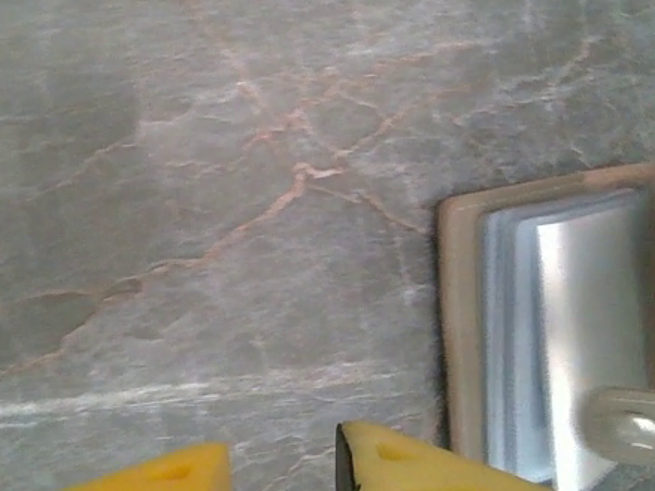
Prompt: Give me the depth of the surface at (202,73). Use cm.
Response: 15.1 centimetres

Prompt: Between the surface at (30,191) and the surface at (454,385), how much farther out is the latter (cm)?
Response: 6.0 centimetres

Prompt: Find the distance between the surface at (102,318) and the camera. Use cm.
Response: 15.3 centimetres

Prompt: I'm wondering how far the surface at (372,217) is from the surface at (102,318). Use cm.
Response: 8.3 centimetres

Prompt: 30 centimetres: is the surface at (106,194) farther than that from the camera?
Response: No

